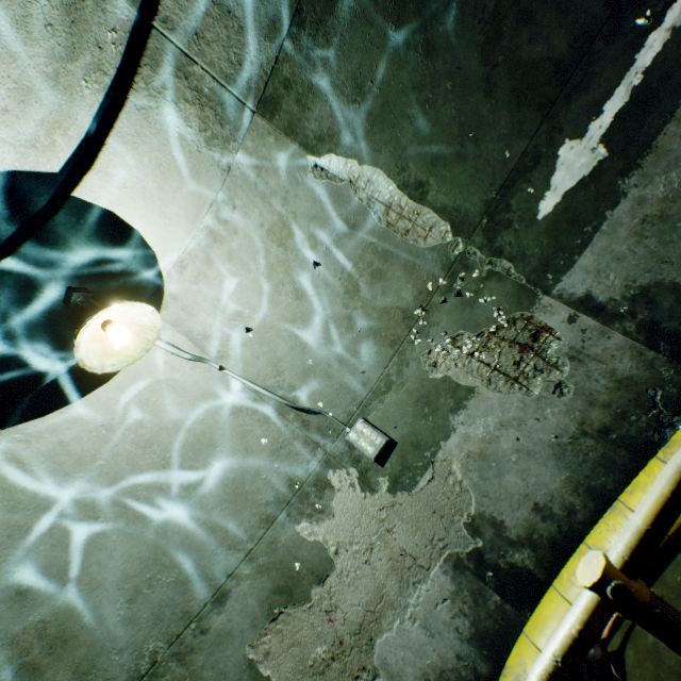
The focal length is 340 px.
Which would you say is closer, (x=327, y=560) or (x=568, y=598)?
(x=568, y=598)

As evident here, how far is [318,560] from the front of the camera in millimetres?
3473

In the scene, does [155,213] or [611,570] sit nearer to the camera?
[611,570]

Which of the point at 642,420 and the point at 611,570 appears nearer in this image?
the point at 611,570

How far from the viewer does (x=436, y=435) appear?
3.71 metres

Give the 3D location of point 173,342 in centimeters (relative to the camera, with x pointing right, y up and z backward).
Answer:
(-149, -1, -304)

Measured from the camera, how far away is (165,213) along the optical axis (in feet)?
7.64

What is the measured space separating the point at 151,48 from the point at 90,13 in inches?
10.3

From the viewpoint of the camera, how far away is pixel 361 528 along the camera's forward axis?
11.8ft

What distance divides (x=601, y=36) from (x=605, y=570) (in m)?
4.35

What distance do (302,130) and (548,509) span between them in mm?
4200

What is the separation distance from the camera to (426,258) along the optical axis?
3650 millimetres

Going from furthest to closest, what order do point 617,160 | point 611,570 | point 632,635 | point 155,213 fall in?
point 617,160 → point 632,635 → point 155,213 → point 611,570

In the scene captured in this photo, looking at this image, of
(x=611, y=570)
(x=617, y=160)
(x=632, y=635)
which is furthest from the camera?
(x=617, y=160)

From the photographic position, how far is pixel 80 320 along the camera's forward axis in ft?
7.44

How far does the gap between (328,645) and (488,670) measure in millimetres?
1473

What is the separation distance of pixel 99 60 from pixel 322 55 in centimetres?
165

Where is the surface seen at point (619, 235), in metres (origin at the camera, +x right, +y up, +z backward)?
(2.58, 0.97, -3.14)

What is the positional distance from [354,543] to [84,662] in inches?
92.2

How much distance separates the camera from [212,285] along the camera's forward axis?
3062 mm

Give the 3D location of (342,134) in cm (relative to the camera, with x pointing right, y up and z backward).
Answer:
(1, 184, -305)

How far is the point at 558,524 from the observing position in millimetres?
3318

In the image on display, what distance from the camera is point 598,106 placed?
10.2 feet
